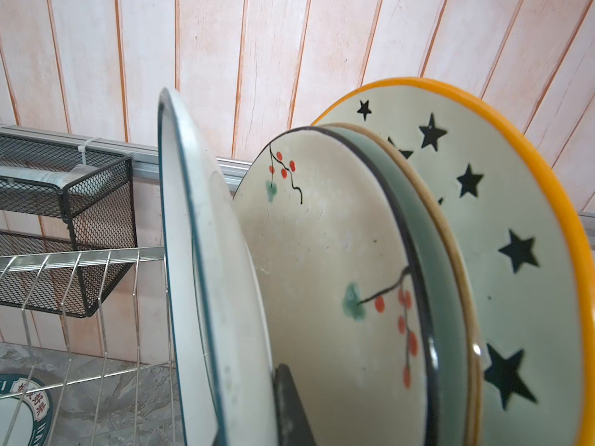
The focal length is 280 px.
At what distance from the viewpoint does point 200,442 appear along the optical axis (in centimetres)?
15.9

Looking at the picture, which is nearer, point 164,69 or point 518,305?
point 518,305

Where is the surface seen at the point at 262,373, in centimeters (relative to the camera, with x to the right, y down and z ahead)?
(-0.9, 3.5, 6.8)

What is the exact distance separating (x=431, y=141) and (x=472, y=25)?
0.29 meters

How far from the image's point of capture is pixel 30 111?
316 millimetres

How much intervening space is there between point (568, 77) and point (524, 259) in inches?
15.27

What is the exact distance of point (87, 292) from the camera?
0.819ft

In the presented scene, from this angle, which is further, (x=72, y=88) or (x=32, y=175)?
(x=72, y=88)

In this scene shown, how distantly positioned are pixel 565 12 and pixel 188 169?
0.45 metres

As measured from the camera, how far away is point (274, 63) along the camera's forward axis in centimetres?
32.6

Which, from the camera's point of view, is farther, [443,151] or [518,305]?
[443,151]

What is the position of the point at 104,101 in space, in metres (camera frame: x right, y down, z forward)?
(-0.245, -0.143, 0.322)

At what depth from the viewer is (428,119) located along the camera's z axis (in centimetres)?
13.1

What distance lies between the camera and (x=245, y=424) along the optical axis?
5.9 centimetres

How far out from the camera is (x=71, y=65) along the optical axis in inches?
11.92

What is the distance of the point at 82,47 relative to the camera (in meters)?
0.30

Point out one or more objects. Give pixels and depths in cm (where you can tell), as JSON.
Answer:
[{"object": "star plate", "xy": [505, 239], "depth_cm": 10.1}, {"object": "pale blue plate", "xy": [436, 260]}, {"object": "flowered plate", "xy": [333, 281]}]

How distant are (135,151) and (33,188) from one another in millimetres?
129
